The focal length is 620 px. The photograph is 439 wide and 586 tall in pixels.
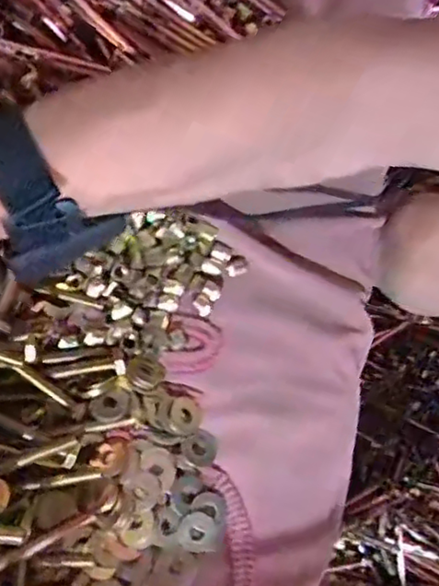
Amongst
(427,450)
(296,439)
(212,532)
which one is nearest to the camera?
(212,532)

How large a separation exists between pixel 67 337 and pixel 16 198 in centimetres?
15.8

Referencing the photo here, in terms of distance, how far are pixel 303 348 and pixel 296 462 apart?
78 millimetres

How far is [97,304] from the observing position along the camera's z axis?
42.0cm

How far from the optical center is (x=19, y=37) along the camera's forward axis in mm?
422

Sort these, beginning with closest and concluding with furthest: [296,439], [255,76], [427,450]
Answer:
[255,76], [296,439], [427,450]

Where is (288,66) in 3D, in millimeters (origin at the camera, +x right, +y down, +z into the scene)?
(28, -93, 263)

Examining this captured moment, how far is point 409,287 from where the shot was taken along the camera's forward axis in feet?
1.744

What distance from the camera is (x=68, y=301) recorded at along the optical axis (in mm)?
419

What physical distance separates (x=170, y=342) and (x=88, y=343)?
0.056m

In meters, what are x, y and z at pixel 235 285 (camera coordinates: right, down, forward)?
(0.010, -0.005, 0.444)

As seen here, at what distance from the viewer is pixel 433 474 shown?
829 millimetres

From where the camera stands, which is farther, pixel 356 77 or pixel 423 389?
pixel 423 389

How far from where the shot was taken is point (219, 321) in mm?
435

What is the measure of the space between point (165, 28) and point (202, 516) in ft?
1.108

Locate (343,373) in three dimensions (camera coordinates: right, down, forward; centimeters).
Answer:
(8.6, 5.7, 44.9)

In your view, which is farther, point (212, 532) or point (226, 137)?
point (212, 532)

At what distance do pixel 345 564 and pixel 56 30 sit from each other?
709 millimetres

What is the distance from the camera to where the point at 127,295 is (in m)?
0.417

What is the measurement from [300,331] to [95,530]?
0.632 feet

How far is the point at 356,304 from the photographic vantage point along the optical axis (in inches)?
17.74

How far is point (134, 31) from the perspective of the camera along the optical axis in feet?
1.435

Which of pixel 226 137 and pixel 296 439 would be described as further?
pixel 296 439
